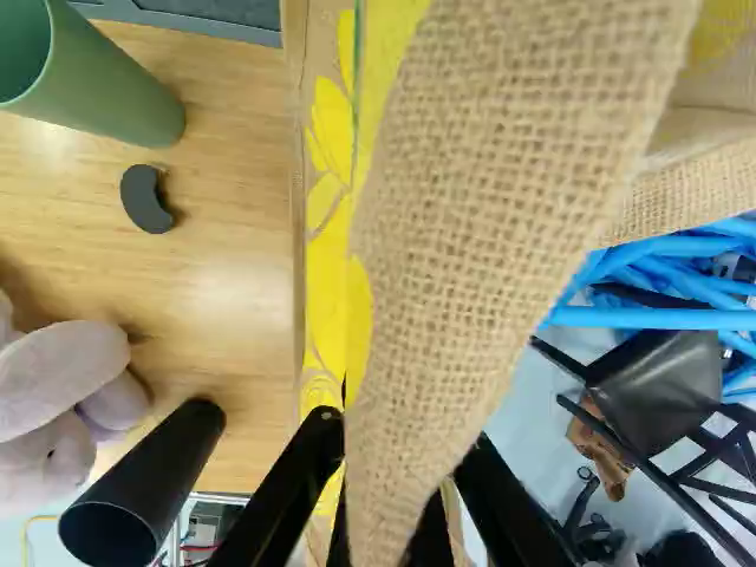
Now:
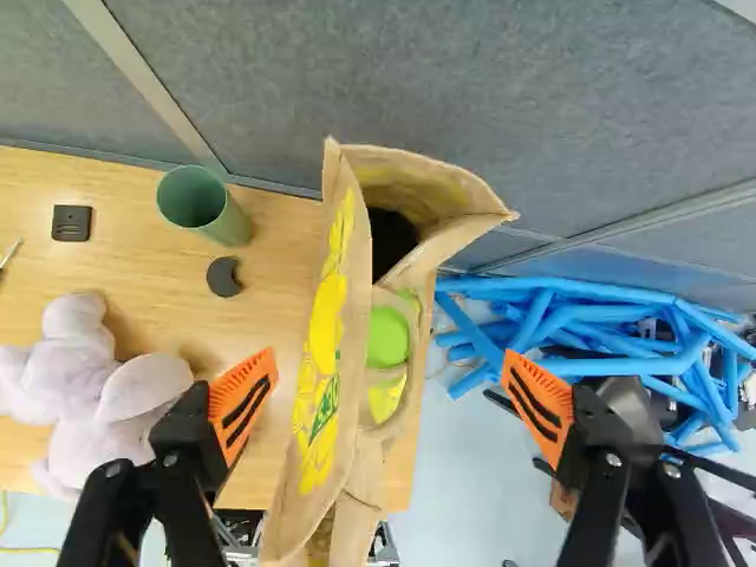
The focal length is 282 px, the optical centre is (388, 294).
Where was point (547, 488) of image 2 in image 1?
[566, 420]
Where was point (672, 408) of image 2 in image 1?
[727, 355]
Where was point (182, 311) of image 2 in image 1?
[99, 254]
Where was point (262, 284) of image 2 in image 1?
[213, 211]
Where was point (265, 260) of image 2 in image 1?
[209, 170]
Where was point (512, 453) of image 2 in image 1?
[534, 389]
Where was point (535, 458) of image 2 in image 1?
[559, 395]
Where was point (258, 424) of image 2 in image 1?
[237, 406]
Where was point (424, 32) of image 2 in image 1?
out of view
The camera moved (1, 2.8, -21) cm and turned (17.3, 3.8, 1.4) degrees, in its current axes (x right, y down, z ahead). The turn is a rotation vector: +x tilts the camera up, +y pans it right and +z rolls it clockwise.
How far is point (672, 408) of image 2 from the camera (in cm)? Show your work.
In image 1: (727, 355)
Lens distortion: too large to triangulate
Depth by eye ≈ 136.3 cm
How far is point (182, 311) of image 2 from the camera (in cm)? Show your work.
In image 1: (99, 254)
Lens distortion: too large to triangulate
Depth by eye ≈ 51.6 cm
